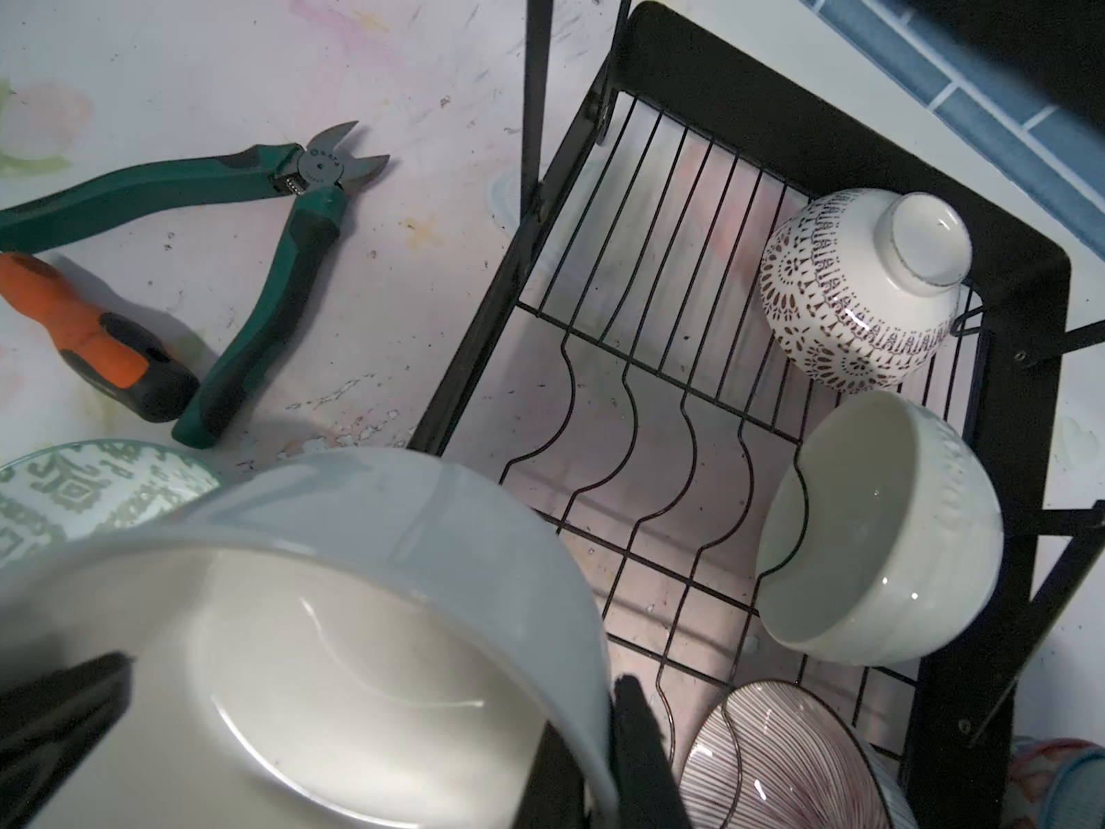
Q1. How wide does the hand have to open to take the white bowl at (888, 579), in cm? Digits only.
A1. 11

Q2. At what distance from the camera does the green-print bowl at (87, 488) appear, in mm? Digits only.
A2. 184

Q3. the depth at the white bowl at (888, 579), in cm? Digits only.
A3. 15

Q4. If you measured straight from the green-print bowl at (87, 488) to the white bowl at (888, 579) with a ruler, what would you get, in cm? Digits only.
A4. 30

